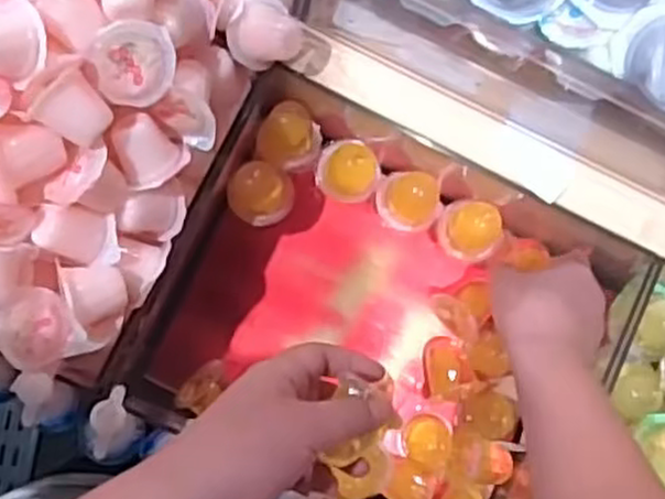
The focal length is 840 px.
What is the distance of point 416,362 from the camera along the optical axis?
66.1 centimetres

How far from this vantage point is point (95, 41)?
480mm

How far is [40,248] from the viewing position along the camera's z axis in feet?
1.663

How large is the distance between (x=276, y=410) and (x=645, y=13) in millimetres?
285

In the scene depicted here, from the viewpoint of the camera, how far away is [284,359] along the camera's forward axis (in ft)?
1.491

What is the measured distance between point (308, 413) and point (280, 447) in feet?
0.089

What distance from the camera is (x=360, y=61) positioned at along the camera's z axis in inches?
22.73

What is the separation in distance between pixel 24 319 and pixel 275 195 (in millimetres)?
199

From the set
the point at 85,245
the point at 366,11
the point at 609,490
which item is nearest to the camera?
the point at 609,490

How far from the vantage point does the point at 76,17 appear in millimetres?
474

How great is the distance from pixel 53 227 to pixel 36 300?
1.77 inches

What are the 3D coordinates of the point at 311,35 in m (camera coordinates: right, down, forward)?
(-0.014, -0.145, 0.568)

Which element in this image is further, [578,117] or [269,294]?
[269,294]

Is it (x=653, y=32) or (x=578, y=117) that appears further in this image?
(x=578, y=117)

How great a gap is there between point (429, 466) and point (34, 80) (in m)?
0.396

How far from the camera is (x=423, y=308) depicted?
669 mm

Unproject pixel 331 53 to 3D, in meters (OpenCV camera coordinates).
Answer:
(0.000, -0.134, 0.574)

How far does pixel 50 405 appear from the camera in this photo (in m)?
0.520

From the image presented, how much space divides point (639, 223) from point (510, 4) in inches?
8.96

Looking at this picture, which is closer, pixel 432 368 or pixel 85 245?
pixel 85 245

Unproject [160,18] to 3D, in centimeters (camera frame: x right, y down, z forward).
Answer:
(-10.1, -13.6, 49.4)

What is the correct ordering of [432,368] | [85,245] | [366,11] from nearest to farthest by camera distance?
1. [85,245]
2. [366,11]
3. [432,368]

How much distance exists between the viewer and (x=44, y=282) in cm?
51.7
